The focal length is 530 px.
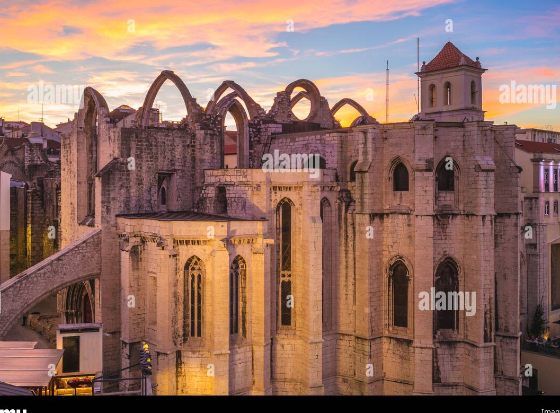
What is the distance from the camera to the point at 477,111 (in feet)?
132

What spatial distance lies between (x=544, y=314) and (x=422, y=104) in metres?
17.8

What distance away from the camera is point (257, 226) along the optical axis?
20.3 metres

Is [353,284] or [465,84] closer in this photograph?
[353,284]

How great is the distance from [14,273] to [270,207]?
19.4 meters

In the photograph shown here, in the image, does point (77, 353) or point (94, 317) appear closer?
point (77, 353)

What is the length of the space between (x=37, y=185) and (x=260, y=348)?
2183cm

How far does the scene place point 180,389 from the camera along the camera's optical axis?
1971 centimetres

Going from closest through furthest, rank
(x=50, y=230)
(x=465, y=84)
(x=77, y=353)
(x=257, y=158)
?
(x=77, y=353) < (x=257, y=158) < (x=50, y=230) < (x=465, y=84)

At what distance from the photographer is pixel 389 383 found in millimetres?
22139

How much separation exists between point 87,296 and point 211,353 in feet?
31.2

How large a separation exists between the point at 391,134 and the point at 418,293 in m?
6.64

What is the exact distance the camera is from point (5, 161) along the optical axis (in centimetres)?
3779

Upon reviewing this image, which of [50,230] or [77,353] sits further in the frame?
[50,230]

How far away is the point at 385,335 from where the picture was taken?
22.3 meters

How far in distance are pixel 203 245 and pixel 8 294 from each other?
7.30 meters

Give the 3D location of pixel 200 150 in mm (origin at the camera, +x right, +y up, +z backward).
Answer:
(-3749, 2614, -24837)

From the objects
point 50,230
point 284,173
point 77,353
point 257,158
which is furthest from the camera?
point 50,230

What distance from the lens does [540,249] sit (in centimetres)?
3496

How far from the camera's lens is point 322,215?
22.6 metres

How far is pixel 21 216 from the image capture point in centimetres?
3445

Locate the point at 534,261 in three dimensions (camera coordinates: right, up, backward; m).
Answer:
(16.91, -3.62, -34.93)

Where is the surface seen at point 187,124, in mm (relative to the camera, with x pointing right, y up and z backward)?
(-4389, 3892, -25198)
